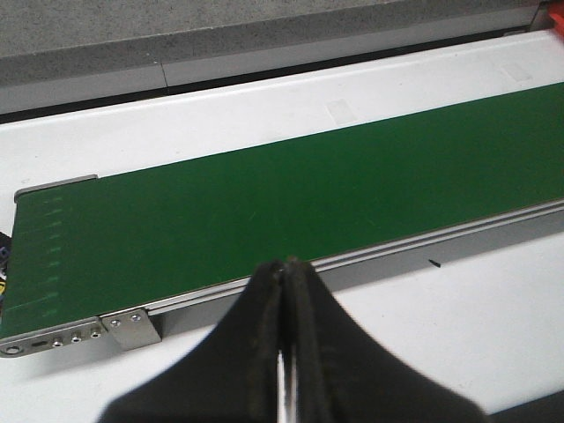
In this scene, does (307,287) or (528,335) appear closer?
(307,287)

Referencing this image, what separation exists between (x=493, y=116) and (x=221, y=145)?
32.1cm

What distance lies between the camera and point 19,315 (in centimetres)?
34.4

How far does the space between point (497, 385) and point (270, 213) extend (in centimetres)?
24.7

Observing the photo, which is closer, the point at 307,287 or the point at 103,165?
the point at 307,287

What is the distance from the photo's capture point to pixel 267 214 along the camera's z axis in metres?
0.40

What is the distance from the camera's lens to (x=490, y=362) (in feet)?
1.27

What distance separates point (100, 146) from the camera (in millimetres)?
557

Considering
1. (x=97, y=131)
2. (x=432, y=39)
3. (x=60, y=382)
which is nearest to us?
(x=60, y=382)

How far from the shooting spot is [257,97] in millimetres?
616

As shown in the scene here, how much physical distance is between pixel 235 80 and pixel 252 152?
0.22m

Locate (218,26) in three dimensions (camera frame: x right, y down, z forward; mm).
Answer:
(-82, -212, 557)

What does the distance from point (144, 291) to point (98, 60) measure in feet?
1.11

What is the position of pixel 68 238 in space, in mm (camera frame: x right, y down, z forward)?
(-192, 41, 389)

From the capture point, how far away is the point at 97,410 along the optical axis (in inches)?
14.35

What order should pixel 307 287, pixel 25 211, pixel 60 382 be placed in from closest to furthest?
pixel 307 287 < pixel 60 382 < pixel 25 211

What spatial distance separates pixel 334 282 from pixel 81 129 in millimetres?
390

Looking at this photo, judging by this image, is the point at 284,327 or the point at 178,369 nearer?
the point at 178,369

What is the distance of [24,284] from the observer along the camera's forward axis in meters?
0.36

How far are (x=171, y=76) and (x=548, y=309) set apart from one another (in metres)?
0.53

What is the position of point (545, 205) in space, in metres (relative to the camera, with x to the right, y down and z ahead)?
(0.246, 0.013, 0.409)

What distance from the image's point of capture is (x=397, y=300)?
1.389 ft

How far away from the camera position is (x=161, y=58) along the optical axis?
573 millimetres
